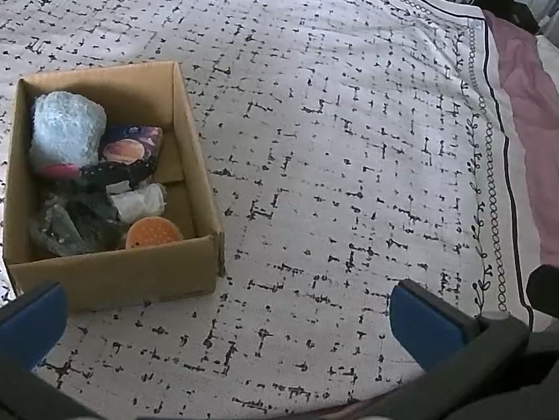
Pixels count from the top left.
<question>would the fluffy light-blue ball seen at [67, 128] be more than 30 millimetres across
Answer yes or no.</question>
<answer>Yes.</answer>
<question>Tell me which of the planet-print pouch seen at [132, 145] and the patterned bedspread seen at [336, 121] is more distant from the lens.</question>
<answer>patterned bedspread</answer>
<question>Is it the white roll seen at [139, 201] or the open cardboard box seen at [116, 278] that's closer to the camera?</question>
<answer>open cardboard box</answer>
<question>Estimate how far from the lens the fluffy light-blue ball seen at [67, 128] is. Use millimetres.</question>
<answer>392</answer>
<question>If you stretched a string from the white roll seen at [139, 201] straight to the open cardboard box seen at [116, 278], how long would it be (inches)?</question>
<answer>3.4</answer>
